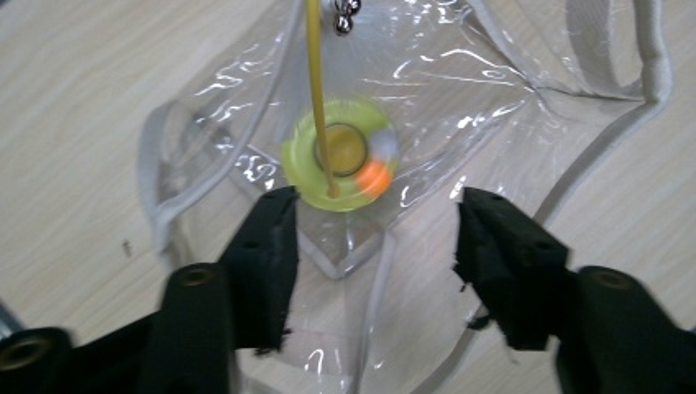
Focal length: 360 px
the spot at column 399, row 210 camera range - 30.8 cm
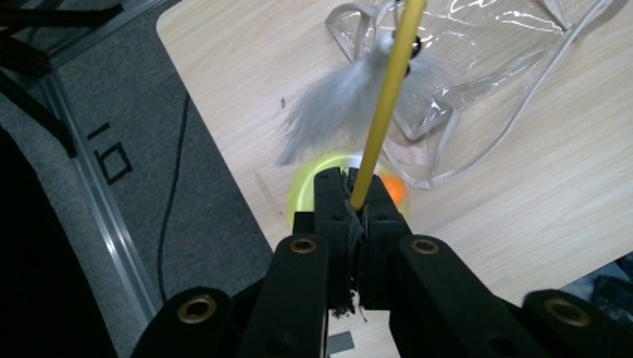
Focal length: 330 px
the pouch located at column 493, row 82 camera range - 41.7 cm
